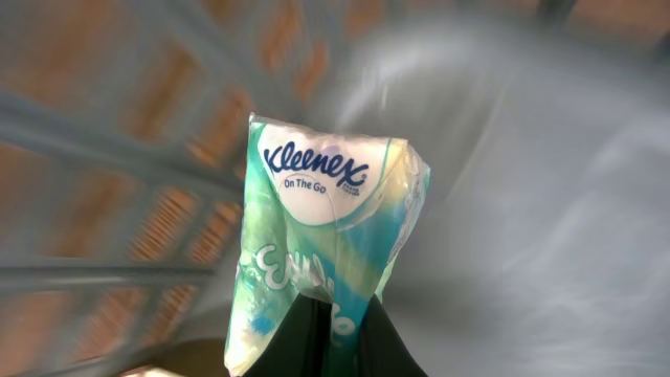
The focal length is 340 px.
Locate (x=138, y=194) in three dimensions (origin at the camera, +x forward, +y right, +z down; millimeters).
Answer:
(95, -56, 1)

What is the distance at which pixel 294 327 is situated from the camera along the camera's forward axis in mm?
71

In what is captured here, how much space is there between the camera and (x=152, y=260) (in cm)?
11.1

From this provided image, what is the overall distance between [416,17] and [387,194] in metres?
0.091

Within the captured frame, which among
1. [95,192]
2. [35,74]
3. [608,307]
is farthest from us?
[608,307]

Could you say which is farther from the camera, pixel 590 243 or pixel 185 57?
pixel 590 243

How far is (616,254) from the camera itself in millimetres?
111

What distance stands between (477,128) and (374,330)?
0.093 m

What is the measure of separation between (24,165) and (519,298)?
0.474 feet

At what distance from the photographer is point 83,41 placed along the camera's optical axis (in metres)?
0.068

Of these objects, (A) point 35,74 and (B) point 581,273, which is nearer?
(A) point 35,74

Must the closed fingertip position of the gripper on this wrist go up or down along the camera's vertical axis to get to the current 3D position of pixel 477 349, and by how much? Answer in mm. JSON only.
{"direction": "down", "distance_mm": 23}

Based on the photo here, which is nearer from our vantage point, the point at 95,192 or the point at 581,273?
the point at 95,192

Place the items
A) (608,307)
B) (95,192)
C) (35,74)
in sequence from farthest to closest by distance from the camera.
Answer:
1. (608,307)
2. (95,192)
3. (35,74)

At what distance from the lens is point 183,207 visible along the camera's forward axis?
111 millimetres

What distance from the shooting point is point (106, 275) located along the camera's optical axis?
100 mm

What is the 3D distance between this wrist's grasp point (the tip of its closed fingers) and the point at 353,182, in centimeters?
4.1

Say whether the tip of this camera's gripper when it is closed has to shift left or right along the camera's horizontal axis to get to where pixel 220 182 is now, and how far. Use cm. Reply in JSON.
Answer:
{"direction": "left", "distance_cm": 3.9}

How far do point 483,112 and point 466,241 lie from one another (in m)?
0.050

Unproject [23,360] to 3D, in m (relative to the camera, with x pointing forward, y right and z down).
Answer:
(0.093, -0.086, 0.047)

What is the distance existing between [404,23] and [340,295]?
0.358 feet

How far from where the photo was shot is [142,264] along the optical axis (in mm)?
109

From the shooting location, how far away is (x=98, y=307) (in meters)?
0.103

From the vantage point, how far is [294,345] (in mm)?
64

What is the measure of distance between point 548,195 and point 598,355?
54mm

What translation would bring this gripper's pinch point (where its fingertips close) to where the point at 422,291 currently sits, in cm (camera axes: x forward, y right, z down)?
(3.2, 3.3, 0.5)

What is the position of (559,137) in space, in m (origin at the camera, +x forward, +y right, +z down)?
(0.121, 0.080, -0.019)
